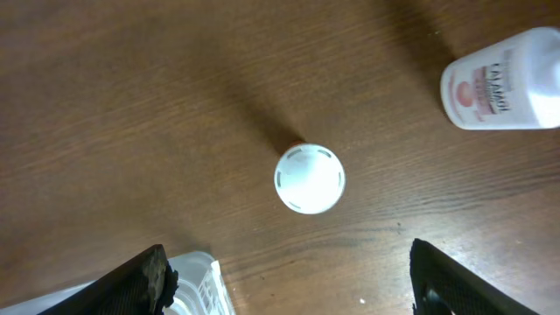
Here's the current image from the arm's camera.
Q1. If a person has spotted the white bottle near x=500, y=82, is looking rightward in the picture the right advice for finding the white cap near x=310, y=178?
A1. No

Q2. If the white cap near x=310, y=178 is dragged toward the white bottle near x=500, y=82, which side of the white cap near x=310, y=178 leads, left or right?
A2. Right

Q3. Reading the photo as a north-up map, which of the white bottle near x=500, y=82 or the white cap near x=310, y=178 would you reach first when walking in from its southern edge?
A3. The white cap

